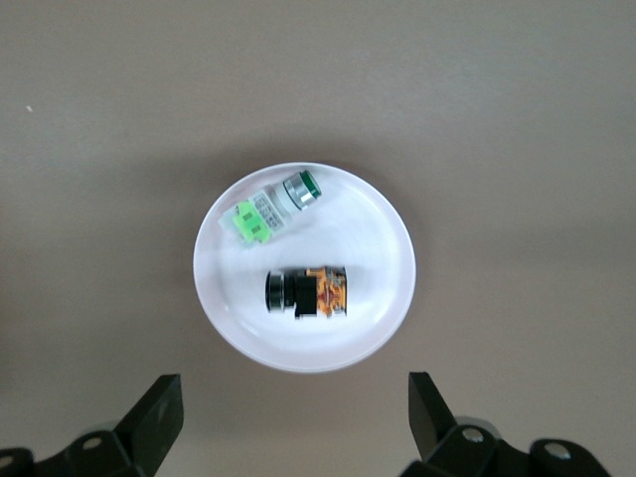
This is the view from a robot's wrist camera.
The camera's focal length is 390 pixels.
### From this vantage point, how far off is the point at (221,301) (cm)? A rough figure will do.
34 centimeters.

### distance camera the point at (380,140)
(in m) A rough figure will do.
0.30 meters.

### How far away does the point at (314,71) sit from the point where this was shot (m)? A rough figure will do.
0.29 meters.

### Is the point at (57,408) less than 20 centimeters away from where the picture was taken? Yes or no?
No.

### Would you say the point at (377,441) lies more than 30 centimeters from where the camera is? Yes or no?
Yes.

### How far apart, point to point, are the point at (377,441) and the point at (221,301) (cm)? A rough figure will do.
21 centimeters.

